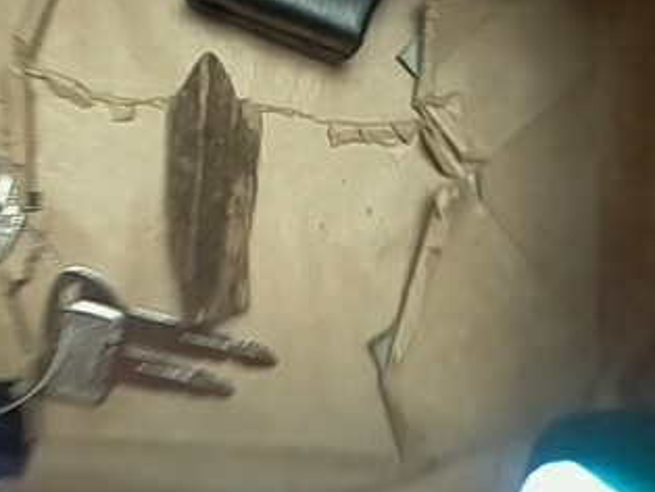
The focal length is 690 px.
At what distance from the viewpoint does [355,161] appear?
0.188 meters

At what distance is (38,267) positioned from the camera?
16.7 centimetres

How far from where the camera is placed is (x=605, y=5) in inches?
7.67

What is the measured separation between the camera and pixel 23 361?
6.53 inches

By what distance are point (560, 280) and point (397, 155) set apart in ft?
0.183

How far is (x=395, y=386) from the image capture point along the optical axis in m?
0.190

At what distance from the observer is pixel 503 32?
0.194 m

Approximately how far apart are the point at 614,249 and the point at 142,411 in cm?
13.3

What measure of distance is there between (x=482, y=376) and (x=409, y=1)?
104 millimetres

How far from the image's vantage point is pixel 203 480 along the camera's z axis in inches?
7.01

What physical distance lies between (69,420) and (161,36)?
0.104m

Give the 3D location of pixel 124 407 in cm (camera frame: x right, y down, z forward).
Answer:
(-5.2, 4.2, 17.3)

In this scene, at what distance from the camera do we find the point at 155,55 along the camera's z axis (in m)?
0.178

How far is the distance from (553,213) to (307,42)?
81 millimetres

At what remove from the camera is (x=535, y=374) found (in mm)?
195

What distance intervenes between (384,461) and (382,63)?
0.108 metres

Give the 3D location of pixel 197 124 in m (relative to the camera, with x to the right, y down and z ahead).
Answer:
(-0.033, -0.031, 0.175)

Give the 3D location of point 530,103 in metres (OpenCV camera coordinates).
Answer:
(0.056, -0.039, 0.195)
